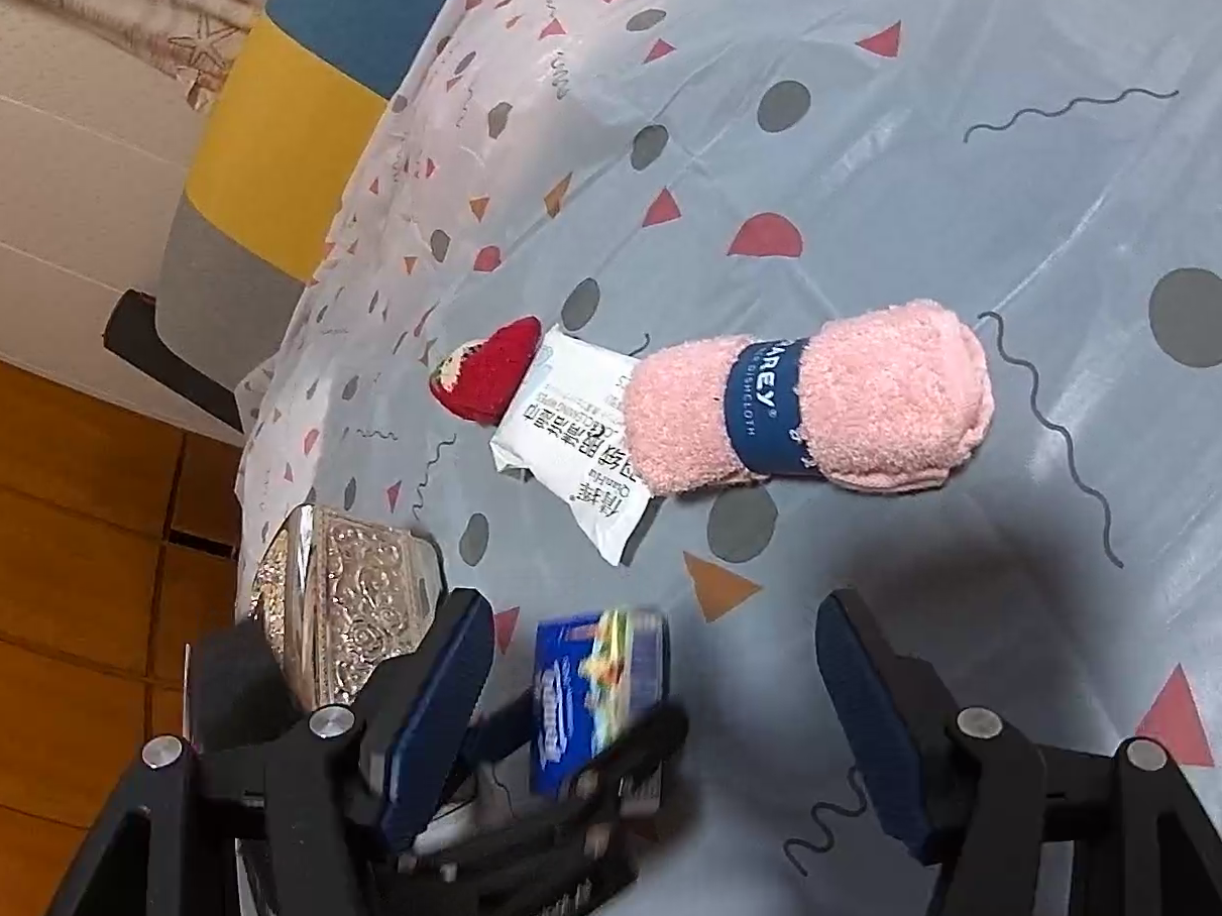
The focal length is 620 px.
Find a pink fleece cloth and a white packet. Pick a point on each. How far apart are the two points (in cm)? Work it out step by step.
Pink fleece cloth: at (894, 388), depth ≈ 15.5 cm
White packet: at (563, 421), depth ≈ 27.0 cm
Difference across the image ≈ 10.3 cm
Depth difference = 27.0 − 15.5 = 11.5 cm
Total distance = √(difference across the image² + depth difference²) = √(10.3² + 11.5²) = 15.4 cm
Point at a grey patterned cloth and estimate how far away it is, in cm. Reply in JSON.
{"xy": [1090, 97], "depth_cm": 15.8}
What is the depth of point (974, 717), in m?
0.07
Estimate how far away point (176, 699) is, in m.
1.03
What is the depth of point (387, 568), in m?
0.34
